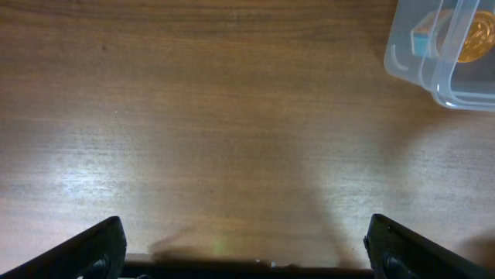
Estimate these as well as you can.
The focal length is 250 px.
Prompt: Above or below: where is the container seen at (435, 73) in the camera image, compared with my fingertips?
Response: Above.

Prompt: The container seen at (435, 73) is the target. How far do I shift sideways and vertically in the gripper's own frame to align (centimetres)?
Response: Right 13.1 centimetres, up 3.8 centimetres.

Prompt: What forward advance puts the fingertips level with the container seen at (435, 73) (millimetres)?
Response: 106 millimetres.

